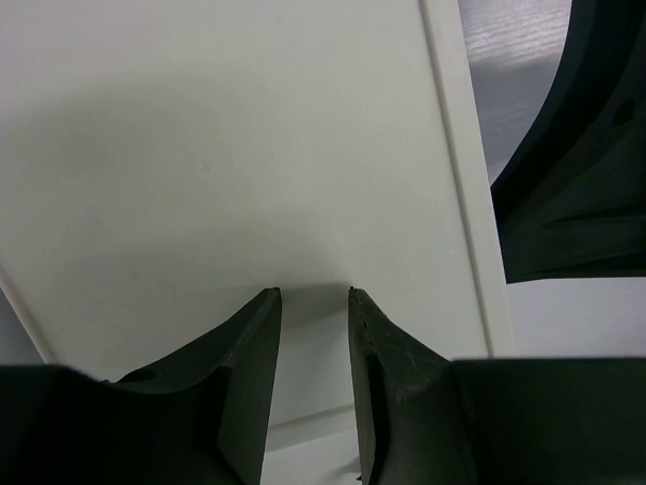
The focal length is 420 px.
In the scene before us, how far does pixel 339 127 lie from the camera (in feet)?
0.437

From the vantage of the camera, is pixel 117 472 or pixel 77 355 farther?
pixel 77 355

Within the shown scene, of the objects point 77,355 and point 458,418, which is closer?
point 458,418

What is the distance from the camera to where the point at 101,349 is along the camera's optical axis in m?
0.150

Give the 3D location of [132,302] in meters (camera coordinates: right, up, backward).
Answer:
(-0.066, -0.021, -0.145)

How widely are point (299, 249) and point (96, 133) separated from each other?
7.3cm

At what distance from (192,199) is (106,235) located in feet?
0.103

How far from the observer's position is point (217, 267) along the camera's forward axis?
0.144m

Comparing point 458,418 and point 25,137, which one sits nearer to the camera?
point 458,418

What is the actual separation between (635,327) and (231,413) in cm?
38.9

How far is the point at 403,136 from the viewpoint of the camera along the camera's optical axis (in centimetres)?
13.5

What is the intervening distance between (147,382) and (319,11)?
0.109m

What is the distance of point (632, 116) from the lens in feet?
0.450

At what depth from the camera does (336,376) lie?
0.160 m

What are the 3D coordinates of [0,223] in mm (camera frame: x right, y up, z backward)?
(-103, 6, -135)

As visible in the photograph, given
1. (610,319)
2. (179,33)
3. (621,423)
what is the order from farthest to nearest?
(610,319), (179,33), (621,423)

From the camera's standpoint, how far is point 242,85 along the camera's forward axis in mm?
128

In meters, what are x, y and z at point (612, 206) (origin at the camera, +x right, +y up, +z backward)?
(0.108, 0.013, -0.153)

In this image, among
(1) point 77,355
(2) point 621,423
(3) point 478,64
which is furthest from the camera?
(3) point 478,64

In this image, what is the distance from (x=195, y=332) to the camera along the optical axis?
0.151 meters

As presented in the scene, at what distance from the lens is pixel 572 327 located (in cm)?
33.9

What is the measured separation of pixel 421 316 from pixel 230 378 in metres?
0.096
